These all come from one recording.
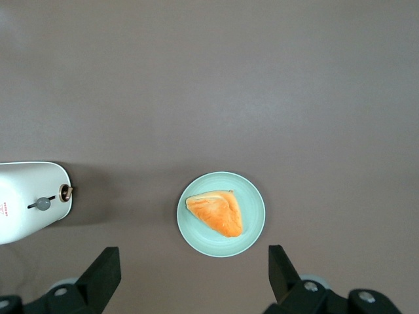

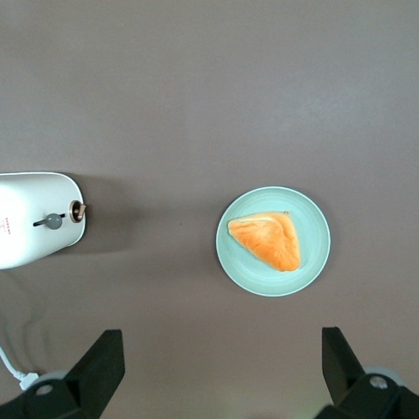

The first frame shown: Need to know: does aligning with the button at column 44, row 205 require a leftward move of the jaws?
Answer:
yes
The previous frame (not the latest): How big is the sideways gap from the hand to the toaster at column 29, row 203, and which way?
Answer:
Something like 31.2 centimetres left.
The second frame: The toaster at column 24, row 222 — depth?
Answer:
46.5 centimetres, roughly.
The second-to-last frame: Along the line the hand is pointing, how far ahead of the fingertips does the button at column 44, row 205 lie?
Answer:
29.0 centimetres forward.
